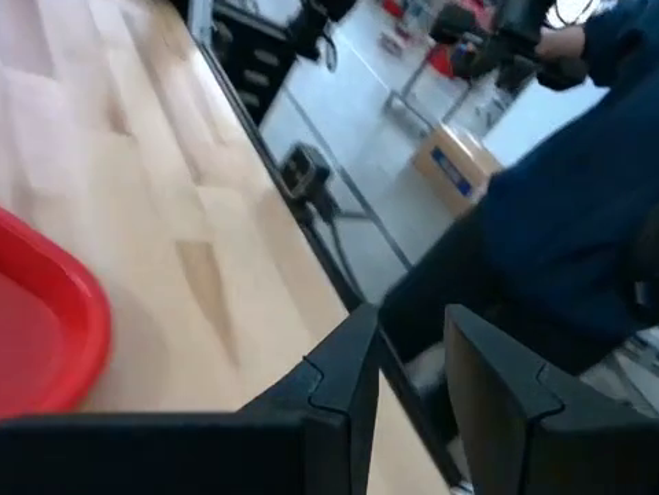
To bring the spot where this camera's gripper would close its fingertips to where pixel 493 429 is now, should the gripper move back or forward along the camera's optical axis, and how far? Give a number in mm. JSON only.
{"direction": "back", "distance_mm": 36}

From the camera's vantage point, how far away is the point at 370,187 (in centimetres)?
279.6

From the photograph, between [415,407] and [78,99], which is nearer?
[415,407]

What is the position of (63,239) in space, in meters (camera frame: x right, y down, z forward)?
(-0.173, -0.005, 0.310)

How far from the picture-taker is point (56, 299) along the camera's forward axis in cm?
26.8

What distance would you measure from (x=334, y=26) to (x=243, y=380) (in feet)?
2.43

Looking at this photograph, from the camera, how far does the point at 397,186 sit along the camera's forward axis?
10.002 ft

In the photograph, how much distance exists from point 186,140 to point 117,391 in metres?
0.28

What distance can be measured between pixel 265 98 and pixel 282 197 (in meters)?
0.47

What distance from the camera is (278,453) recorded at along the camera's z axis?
35 mm

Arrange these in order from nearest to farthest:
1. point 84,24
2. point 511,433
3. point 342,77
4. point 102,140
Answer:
1. point 511,433
2. point 102,140
3. point 84,24
4. point 342,77

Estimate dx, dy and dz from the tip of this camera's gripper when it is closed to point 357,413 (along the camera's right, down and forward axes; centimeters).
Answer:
(-1.7, 0.6, -3.8)

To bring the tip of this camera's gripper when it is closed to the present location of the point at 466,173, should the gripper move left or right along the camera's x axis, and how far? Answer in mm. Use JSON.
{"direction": "right", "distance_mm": 979}

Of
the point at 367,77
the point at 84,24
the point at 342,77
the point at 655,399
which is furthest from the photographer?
the point at 367,77

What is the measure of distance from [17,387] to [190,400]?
3.32 inches

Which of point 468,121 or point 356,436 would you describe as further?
point 468,121

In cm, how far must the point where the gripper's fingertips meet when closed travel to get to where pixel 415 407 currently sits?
28.4

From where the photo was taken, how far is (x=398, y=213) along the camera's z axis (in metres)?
2.75

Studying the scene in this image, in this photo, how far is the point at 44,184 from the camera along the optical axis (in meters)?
0.33

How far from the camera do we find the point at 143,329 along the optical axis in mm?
293

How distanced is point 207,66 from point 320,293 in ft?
1.27

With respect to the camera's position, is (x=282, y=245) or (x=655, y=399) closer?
(x=282, y=245)

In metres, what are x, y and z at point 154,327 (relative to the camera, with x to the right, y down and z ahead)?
(-0.111, 0.052, 0.297)

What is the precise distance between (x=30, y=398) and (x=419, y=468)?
0.25 meters

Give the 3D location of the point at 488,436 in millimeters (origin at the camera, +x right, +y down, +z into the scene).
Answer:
(27, 33, 74)

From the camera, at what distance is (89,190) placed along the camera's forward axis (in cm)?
35.2

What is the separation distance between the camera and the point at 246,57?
0.81 metres
